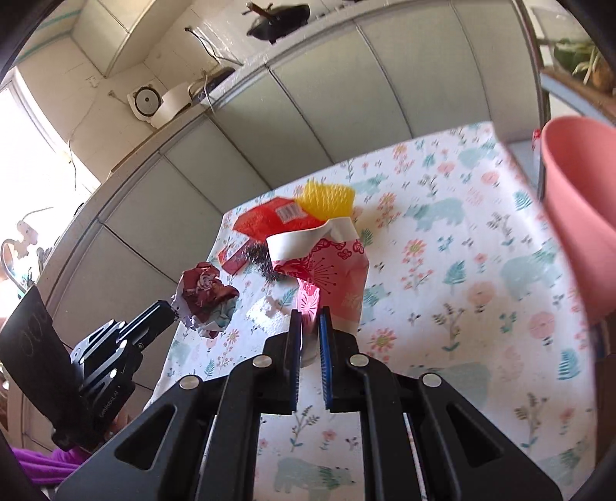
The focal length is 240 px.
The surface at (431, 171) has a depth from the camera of 25.2 cm.
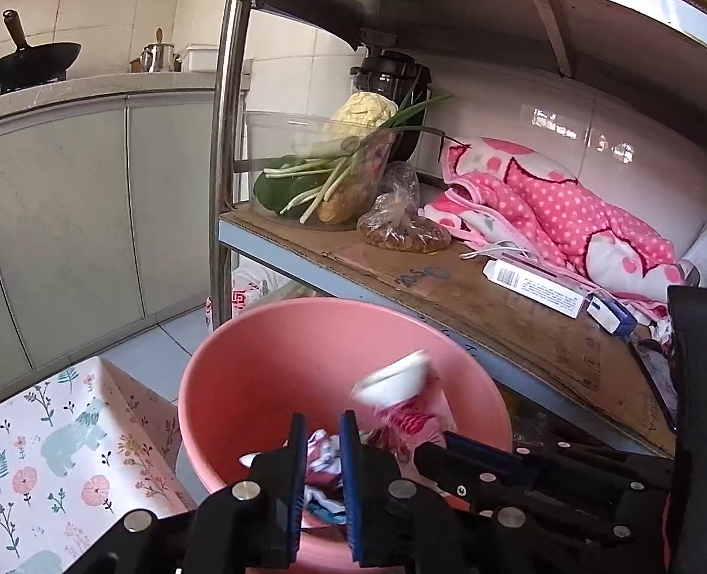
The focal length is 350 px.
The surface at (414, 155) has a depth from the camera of 71.2 cm.
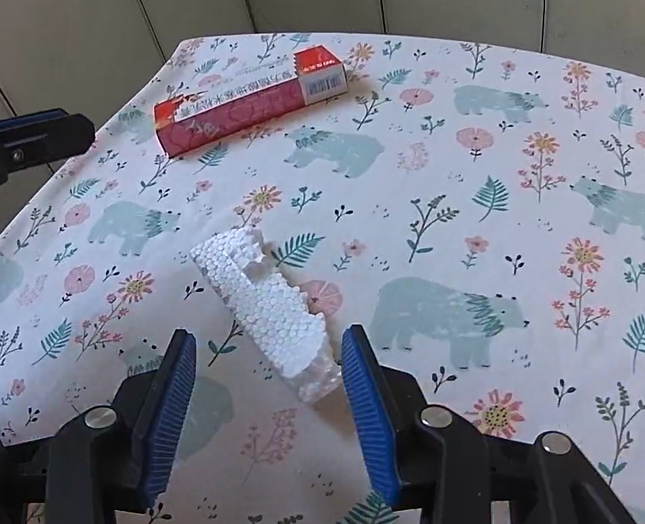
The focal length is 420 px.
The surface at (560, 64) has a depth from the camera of 25.4 cm.
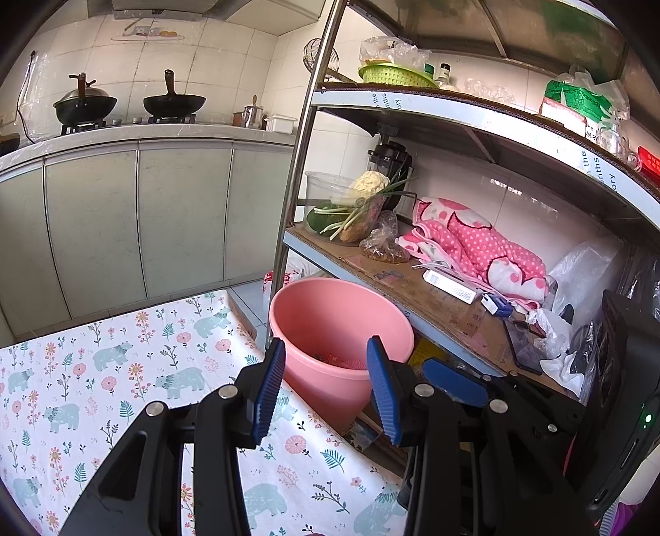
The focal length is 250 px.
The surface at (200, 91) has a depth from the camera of 101.7 cm.
